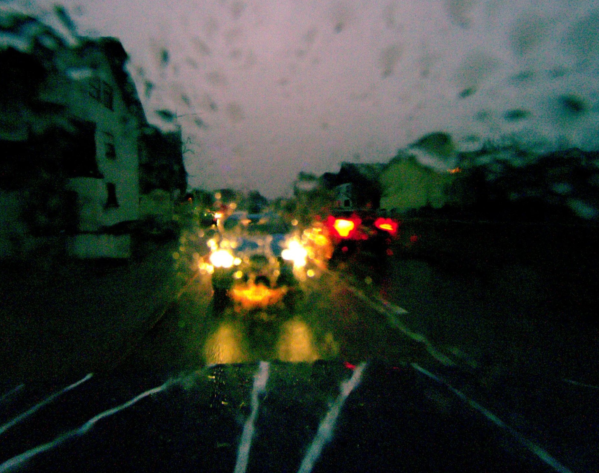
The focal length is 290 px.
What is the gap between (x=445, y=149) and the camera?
126ft

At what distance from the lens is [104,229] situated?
14583 millimetres

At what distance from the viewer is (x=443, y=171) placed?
1516 inches

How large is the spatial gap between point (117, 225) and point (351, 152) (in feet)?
155

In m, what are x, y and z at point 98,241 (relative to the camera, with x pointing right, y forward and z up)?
(-5.62, 7.58, -0.17)

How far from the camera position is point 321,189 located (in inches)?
2883

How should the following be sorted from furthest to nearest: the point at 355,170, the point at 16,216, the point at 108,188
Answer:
1. the point at 355,170
2. the point at 108,188
3. the point at 16,216

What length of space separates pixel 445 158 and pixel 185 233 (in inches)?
1312

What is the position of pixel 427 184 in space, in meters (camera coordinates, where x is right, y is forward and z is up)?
(15.73, 38.33, 6.60)

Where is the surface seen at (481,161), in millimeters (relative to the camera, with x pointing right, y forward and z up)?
(20511, 35623, 8628)

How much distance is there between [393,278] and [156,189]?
26.0m

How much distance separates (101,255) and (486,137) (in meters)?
39.0

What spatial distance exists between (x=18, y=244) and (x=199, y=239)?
35.5 feet

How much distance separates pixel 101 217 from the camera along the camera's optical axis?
46.7 ft

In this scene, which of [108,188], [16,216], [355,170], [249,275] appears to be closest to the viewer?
[249,275]

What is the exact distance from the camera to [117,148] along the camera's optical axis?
631 inches

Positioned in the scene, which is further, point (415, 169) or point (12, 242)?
point (415, 169)

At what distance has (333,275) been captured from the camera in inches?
303

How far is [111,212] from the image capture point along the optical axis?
15380mm

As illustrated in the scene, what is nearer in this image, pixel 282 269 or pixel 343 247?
pixel 282 269

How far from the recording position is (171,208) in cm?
2770

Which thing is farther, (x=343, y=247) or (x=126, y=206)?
(x=126, y=206)

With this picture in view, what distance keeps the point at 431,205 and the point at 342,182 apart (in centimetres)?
2435
